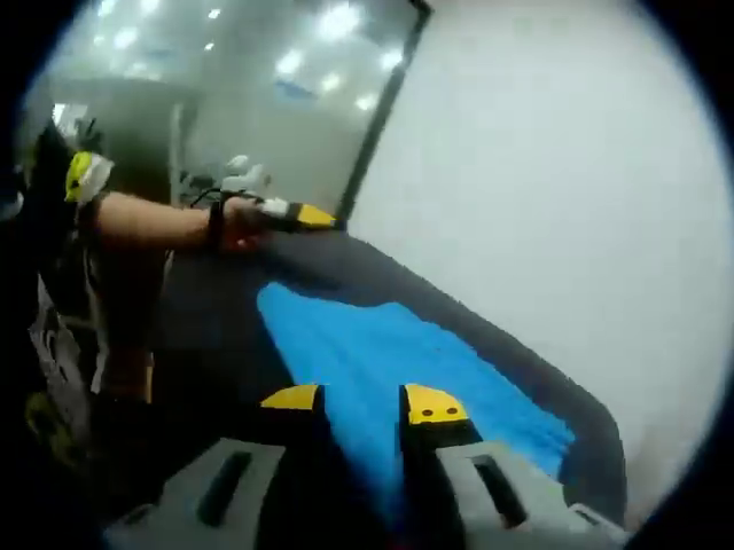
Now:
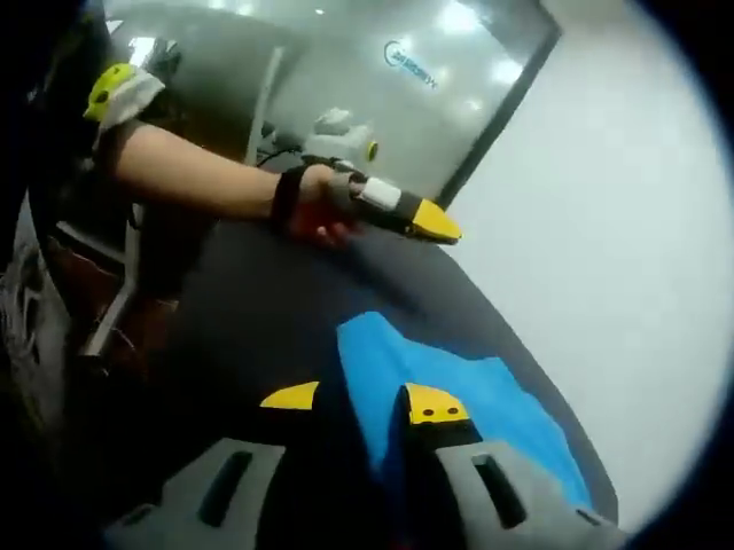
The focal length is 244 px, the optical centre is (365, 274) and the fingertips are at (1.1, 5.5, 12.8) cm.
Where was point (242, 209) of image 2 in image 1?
[189, 240]
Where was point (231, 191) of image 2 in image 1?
[179, 229]
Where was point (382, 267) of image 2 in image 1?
[294, 258]
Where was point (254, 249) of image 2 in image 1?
[197, 268]
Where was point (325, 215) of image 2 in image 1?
[242, 231]
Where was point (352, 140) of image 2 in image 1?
[249, 178]
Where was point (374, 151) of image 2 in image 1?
[268, 179]
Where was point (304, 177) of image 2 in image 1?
[224, 207]
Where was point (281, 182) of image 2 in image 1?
[211, 214]
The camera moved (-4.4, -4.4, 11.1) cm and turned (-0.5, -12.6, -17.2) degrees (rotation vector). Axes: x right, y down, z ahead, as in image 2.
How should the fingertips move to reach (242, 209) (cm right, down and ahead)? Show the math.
Same point in image 1: (189, 240)
Lens distortion: too large to triangulate
Depth: about 22.0 cm
Right of the camera: about -12.5 cm
Down from the camera: about -6.7 cm
From the fingertips = (right, down, depth) - fingertips = (-12.5, -6.7, 22.0) - (1.1, 5.5, 12.8) = (-13.6, -12.2, 9.2) cm
Between the fingers? no
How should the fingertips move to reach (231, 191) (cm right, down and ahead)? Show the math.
Same point in image 1: (179, 229)
Lens distortion: too large to triangulate
Depth: about 20.9 cm
Right of the camera: about -13.6 cm
Down from the camera: about -8.3 cm
From the fingertips = (right, down, depth) - fingertips = (-13.6, -8.3, 20.9) - (1.1, 5.5, 12.8) = (-14.7, -13.8, 8.1) cm
Between the fingers? no
